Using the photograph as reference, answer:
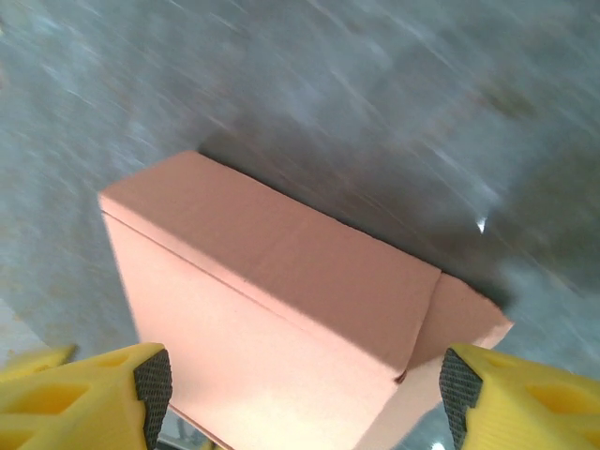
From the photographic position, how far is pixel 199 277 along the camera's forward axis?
10.8 cm

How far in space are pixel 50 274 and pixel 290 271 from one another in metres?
0.351

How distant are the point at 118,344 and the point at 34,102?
0.847ft

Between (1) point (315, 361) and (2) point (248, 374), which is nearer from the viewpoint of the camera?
(1) point (315, 361)

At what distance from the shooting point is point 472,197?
0.315 ft

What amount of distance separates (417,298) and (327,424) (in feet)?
0.175

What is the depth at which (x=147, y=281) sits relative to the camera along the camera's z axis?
0.421ft

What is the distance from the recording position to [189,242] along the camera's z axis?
0.340 feet

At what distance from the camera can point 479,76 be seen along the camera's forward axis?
0.080m

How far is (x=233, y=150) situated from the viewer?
132mm

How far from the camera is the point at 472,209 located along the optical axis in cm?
9.8

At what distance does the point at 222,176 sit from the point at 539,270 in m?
0.103

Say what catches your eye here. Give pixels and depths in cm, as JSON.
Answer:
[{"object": "box", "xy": [282, 310], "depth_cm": 9.5}]

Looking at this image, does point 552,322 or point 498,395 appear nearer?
point 498,395

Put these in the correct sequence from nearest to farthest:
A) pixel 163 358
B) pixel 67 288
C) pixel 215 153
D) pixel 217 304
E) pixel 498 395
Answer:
pixel 498 395 → pixel 163 358 → pixel 217 304 → pixel 215 153 → pixel 67 288

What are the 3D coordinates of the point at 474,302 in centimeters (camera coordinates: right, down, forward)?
(5.1, 2.4, 10.9)

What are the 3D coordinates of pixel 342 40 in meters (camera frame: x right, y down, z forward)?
(0.010, -0.045, 0.091)

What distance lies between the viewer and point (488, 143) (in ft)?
0.285
